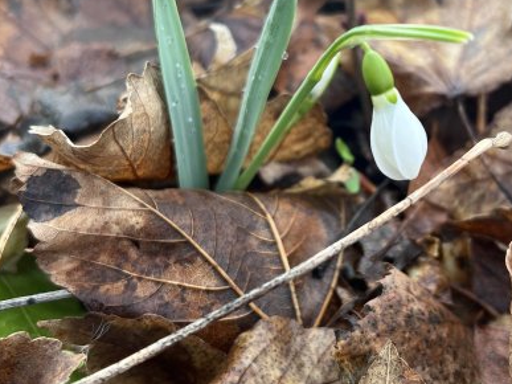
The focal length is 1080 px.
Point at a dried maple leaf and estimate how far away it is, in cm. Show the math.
Location: (173, 244)
Opposite edges: (31, 225), (330, 273)
Size in pixels = sqrt((330 - 31)^2 + (273 - 225)^2) = 303 px
Real size: about 6.2 cm
Depth = focal length * real size / size in pixels = 1080 * 6.2 / 303 = 22.1 cm
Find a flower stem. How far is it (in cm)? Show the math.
Location: (322, 66)
Opposite edges: (234, 183), (446, 27)
Size in pixels = sqrt((446 - 234)^2 + (183 - 27)^2) = 263 px
Real size: about 5.3 cm
Depth = focal length * real size / size in pixels = 1080 * 5.3 / 263 = 21.8 cm
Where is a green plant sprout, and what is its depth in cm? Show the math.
Location: (261, 77)
Opposite edges: (163, 77), (404, 101)
Size in pixels = sqrt((404 - 163)^2 + (101 - 77)^2) = 242 px
Real size: about 5.0 cm
Depth = focal length * real size / size in pixels = 1080 * 5.0 / 242 = 22.3 cm
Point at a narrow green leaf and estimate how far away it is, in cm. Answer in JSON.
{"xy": [176, 77], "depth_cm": 22.5}
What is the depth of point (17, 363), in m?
0.20
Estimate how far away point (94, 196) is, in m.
0.22
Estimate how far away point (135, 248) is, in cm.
22.1
